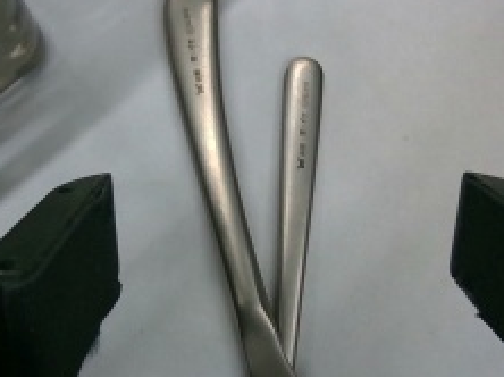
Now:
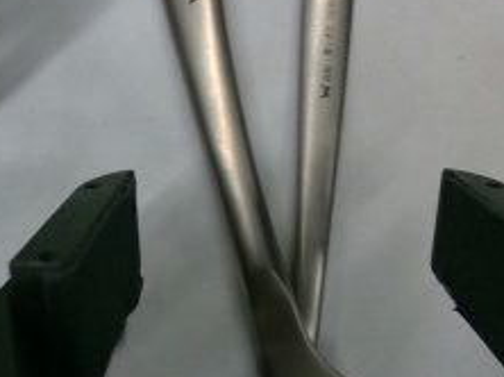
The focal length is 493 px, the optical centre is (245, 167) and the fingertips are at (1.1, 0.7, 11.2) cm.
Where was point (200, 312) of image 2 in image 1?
[192, 335]
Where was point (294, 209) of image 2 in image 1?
[276, 257]
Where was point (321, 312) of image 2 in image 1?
[297, 340]
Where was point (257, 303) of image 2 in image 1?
[246, 333]
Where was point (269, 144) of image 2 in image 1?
[256, 205]
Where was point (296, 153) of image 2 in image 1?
[278, 212]
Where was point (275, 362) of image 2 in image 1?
out of view
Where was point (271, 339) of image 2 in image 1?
[256, 362]
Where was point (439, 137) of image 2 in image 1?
[389, 200]
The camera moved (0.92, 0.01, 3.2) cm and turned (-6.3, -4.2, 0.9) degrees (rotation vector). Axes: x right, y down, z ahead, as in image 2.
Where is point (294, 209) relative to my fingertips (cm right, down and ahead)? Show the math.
Same point in image 1: (276, 257)
Lens distortion: small
Without the rotation = (276, 257) rotated by (6.3, 4.2, -0.9) degrees = (313, 202)
Disparity in x = 313 - 294 = 19 px
Pixels from centre = 313 - 245 = 68 px
Depth = (focal length * move right - pixels from centre * move ahead) / disparity = (493 * 0.92 - 68 * 3.2) / 19 = (453.56 - 217.6) / 19 = 235.96 / 19 = 12.4 cm
Right of the camera = (x - centre x) * depth / focal length = (294 - 245) * 12.4 / 493 = 1.2 cm
Down from the camera = (y - centre y) * depth / focal length = (209 - 167) * 12.4 / 493 = 1.1 cm
From the fingertips = (right, down, depth) - fingertips = (1.2, 1.1, 12.4) - (1.1, 0.7, 11.2) = (0.1, 0.4, 1.2) cm
If I closed now, would that point be between the fingertips? maybe
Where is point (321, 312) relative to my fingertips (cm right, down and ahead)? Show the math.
Same point in image 1: (297, 340)
Lens distortion: small
Without the rotation = (297, 340) rotated by (6.3, 4.2, -0.9) degrees = (334, 282)
Disparity in y = 282 - 312 = -30 px
Pixels from centre = 282 - 167 = 115 px
Depth = (focal length * move down - pixels from centre * move ahead) / disparity = (493 * 0.01 - 115 * 3.2) / (-30) = (4.93 - 368) / (-30) = -363.07 / (-30) = 12.1 cm
Right of the camera = (x - centre x) * depth / focal length = (321 - 245) * 12.1 / 493 = 1.9 cm
Down from the camera = (y - centre y) * depth / focal length = (312 - 167) * 12.1 / 493 = 3.6 cm
From the fingertips = (right, down, depth) - fingertips = (1.9, 3.6, 12.1) - (1.1, 0.7, 11.2) = (0.8, 2.9, 0.9) cm
If I closed now, would that point be between the fingertips? no
